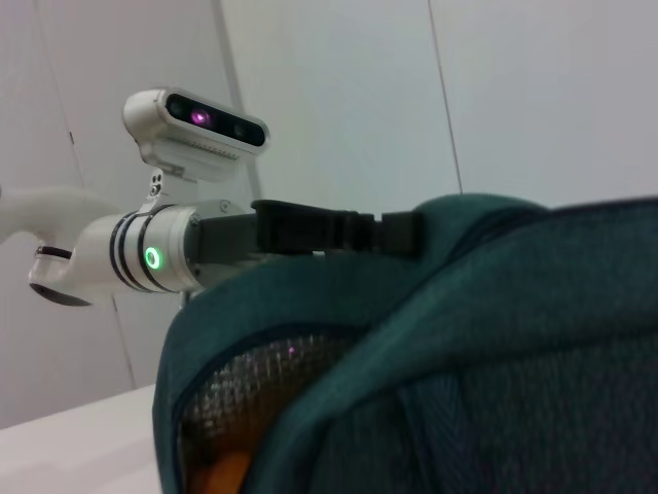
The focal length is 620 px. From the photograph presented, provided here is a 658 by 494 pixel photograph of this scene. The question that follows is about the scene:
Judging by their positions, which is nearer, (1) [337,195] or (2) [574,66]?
(2) [574,66]

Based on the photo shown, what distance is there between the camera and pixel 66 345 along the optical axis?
3.968ft

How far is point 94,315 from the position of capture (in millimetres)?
1222

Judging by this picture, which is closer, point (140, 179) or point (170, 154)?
point (170, 154)

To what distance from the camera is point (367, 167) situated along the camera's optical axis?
2.879 feet

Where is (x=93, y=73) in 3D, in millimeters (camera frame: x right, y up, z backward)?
(-453, 328, -1174)

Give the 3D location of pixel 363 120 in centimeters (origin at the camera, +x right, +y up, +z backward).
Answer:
(3.8, 17.6, -85.5)

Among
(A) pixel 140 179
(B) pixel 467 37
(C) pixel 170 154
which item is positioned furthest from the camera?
(A) pixel 140 179

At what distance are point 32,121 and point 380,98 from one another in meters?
0.696

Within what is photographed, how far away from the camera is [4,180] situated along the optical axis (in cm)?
112.9

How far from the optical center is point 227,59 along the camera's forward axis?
126.5 cm

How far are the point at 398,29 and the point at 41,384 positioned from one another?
3.098 feet

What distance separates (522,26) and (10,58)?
93.3 cm

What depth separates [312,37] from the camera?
0.922 meters

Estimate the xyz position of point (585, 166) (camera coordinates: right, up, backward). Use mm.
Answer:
(219, 73, -551)

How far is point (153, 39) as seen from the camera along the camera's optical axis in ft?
3.976

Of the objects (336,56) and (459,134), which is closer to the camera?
(459,134)

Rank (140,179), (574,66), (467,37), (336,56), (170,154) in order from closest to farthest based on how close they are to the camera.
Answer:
(170,154)
(574,66)
(467,37)
(336,56)
(140,179)

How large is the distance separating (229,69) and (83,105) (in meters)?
0.289

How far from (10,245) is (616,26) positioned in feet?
3.465

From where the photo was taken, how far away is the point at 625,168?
51.6 cm

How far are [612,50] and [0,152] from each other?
103.0cm

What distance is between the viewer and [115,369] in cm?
125.2
